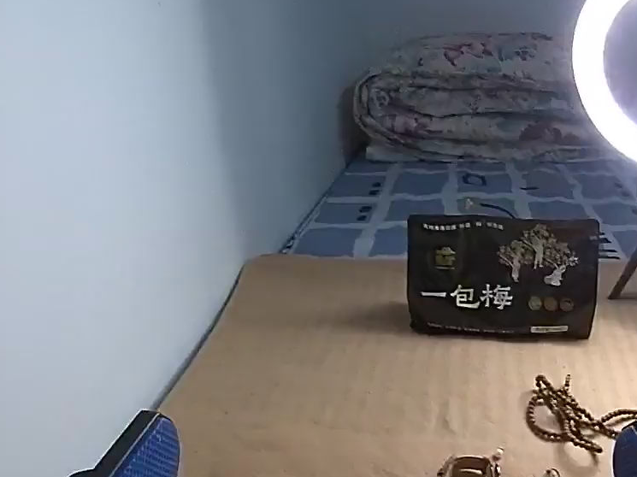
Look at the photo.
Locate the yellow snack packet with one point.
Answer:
I can't answer that: there isn't a yellow snack packet in the photo.
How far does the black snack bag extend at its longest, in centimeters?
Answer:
Roughly 23.8 cm
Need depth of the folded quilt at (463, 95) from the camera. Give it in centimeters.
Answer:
Roughly 130.4 cm
